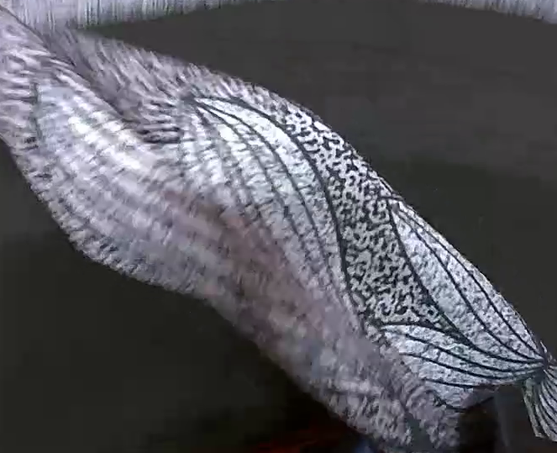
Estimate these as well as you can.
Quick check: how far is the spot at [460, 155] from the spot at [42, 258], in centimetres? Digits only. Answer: 13.8
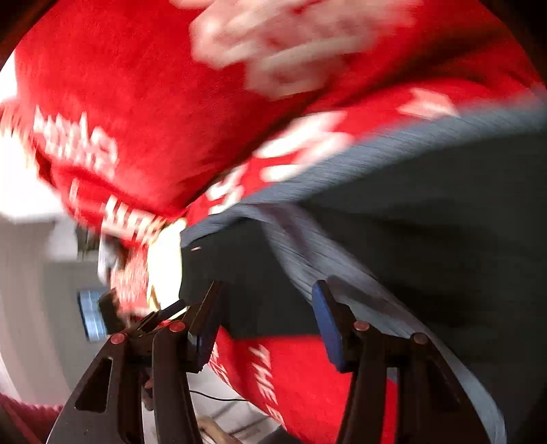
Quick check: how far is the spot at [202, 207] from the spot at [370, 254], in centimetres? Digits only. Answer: 38.5
